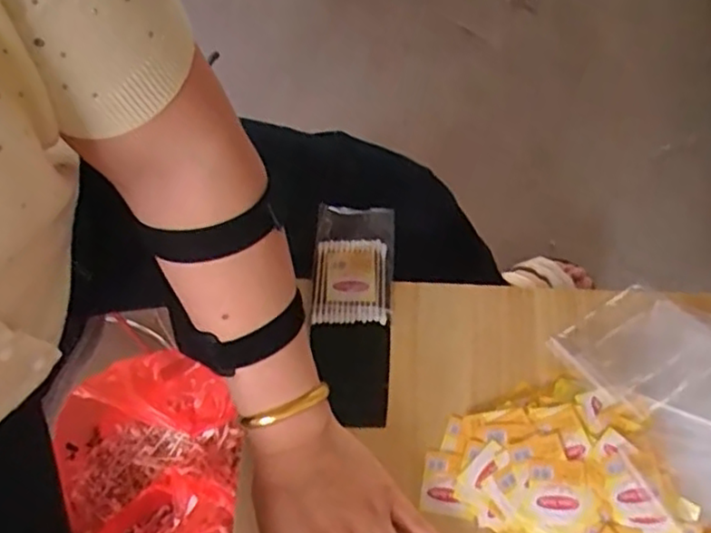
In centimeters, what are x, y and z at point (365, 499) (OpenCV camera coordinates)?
(0.6, 15.4, 45.1)

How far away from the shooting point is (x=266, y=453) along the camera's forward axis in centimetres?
44.8

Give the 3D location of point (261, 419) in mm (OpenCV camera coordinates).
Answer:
(-61, 99, 440)

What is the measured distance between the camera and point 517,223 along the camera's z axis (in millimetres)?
1247

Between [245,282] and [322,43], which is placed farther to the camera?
[322,43]

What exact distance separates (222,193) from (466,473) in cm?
26.9

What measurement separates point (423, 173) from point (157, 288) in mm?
266

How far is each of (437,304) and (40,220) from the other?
0.33 m

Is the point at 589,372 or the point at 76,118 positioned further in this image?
the point at 589,372

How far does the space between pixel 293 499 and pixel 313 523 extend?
0.02 m

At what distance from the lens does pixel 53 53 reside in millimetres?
272

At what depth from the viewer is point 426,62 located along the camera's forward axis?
4.837ft

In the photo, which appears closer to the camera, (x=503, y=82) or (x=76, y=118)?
(x=76, y=118)

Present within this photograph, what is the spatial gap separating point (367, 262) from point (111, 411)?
501mm

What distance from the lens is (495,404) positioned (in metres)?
0.51

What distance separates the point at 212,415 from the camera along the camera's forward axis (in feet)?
2.61

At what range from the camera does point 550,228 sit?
122.5cm

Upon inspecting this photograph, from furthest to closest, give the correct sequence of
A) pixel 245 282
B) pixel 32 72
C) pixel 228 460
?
pixel 228 460
pixel 245 282
pixel 32 72

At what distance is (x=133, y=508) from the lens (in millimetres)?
818

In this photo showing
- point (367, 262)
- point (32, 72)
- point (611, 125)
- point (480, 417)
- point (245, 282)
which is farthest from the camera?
point (611, 125)

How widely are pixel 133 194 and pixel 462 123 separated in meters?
1.13

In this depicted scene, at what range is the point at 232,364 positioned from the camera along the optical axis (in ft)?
1.39

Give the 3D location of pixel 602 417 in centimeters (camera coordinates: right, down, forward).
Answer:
(17.9, 11.0, 49.4)
